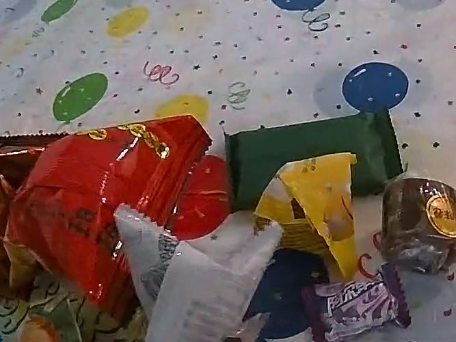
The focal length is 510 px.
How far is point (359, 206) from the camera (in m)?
0.220
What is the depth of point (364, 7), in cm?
31.0
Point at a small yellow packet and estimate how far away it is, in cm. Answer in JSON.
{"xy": [307, 195], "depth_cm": 17.9}
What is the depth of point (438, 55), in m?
0.261
